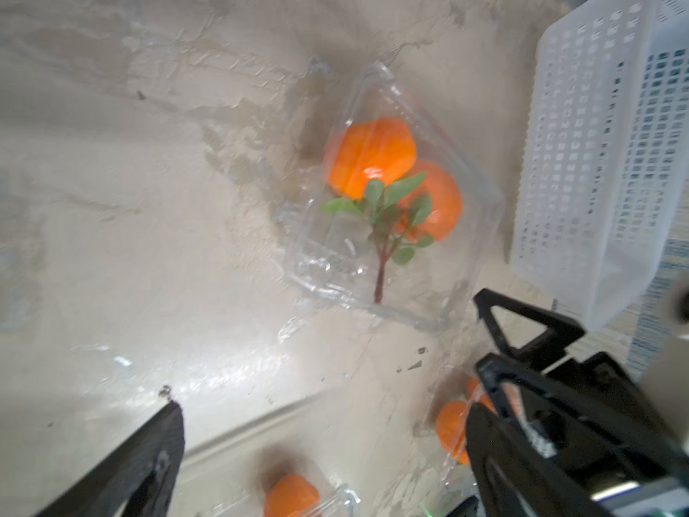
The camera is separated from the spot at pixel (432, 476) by 436 mm.
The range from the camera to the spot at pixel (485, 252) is 383 mm.
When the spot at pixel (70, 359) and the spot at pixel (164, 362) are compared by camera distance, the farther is the spot at pixel (164, 362).
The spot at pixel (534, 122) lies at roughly 362 mm from the camera.
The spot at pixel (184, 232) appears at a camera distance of 177 mm.
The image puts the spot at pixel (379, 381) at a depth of 320 mm.
